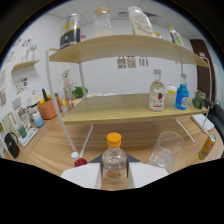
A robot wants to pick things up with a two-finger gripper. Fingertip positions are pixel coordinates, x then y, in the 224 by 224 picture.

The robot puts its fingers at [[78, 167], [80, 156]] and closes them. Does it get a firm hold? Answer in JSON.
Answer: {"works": true}

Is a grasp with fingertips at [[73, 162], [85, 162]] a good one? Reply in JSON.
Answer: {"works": true}

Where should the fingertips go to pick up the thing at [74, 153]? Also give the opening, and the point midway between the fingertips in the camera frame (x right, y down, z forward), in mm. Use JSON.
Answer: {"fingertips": [[72, 165], [85, 158]], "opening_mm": 40, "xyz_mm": [-82, 123, 183]}

